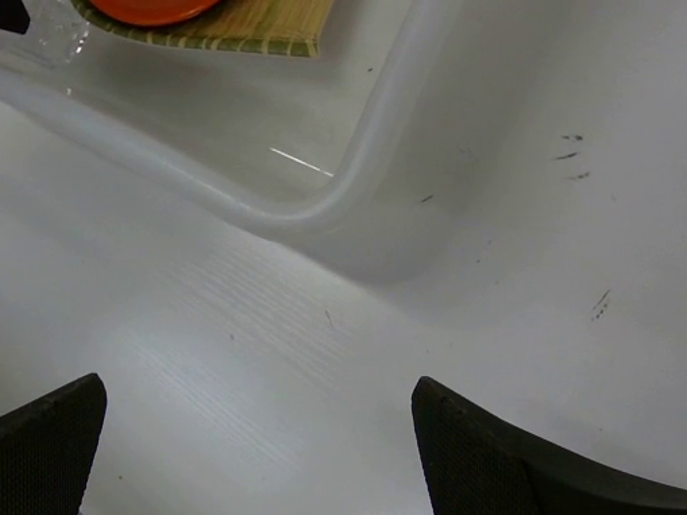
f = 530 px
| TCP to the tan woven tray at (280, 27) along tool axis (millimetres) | 259 |
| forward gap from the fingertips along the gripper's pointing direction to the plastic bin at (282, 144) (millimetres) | 238 |
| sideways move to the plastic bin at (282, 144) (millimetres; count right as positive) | 7 |
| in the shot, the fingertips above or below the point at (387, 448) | above |
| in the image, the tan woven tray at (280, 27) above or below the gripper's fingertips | above |
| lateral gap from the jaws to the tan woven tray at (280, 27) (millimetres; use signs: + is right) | 5 |
